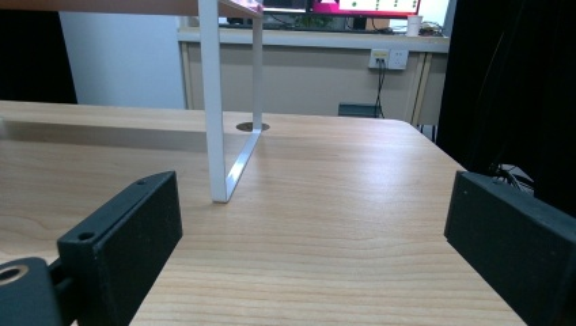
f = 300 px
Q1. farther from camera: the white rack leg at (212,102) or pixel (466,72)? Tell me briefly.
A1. Pixel (466,72), I'd say.

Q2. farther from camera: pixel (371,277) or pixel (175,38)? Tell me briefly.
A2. Pixel (175,38), I'd say.

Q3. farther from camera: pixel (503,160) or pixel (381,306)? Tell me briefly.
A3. Pixel (503,160), I'd say.

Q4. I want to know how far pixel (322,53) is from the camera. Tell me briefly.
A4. 52.7 inches from the camera.

